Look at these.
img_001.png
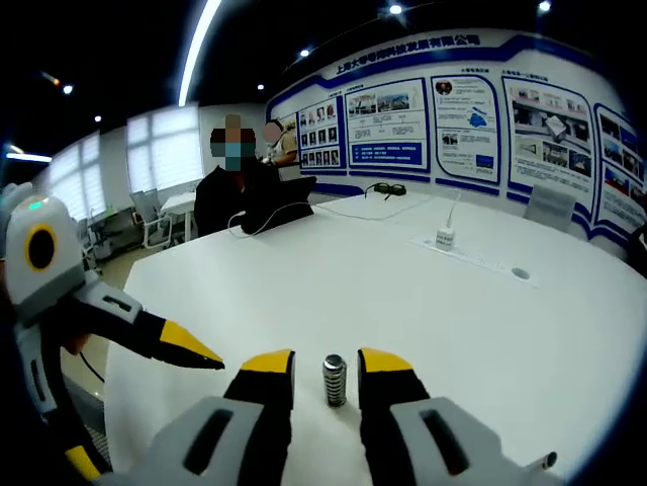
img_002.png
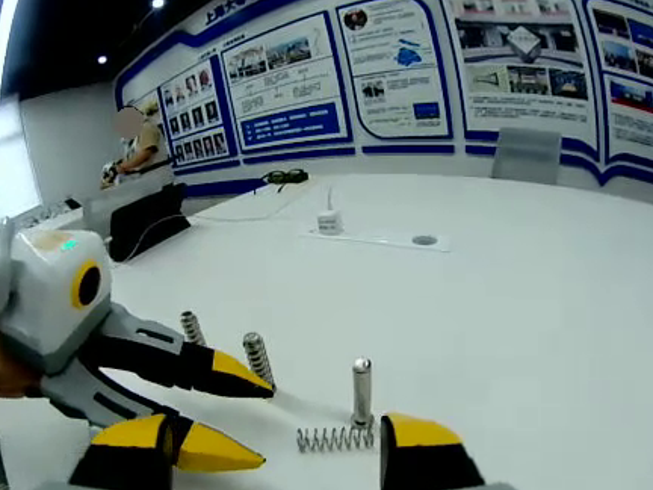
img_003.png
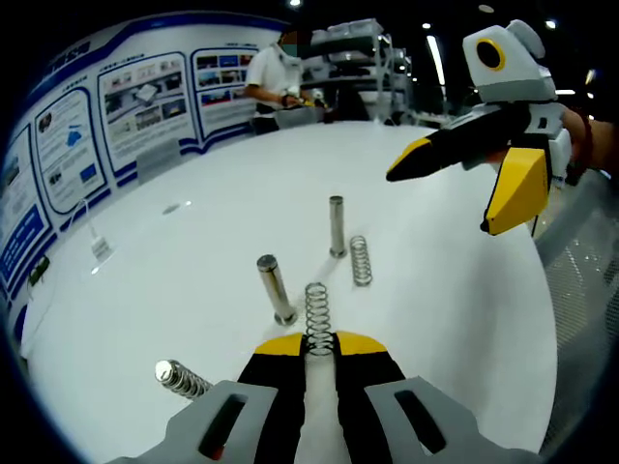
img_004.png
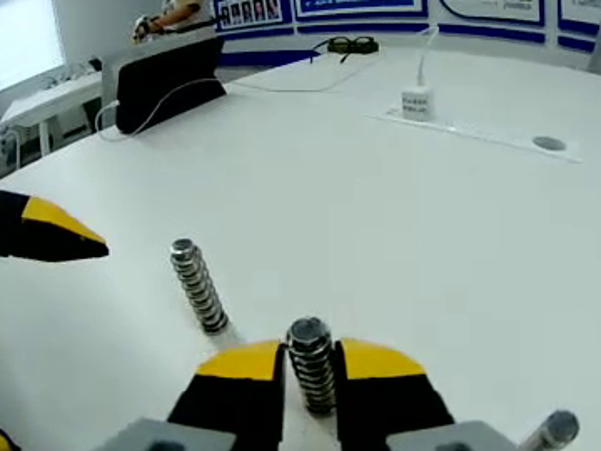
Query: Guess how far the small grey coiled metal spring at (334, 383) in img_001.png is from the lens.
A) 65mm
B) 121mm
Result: B
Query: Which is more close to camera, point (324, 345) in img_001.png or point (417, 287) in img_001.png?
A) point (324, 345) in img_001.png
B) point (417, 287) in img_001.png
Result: A
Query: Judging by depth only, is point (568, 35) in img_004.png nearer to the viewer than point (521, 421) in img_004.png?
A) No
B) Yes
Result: A
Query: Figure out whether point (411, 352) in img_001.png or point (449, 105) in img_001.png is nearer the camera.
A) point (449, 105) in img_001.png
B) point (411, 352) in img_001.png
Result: B
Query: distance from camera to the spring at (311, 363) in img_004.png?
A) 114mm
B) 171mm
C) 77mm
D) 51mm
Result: A
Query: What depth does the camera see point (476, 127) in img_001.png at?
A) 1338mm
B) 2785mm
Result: A
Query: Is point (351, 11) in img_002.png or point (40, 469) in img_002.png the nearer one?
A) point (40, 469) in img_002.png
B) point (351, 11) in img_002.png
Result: A
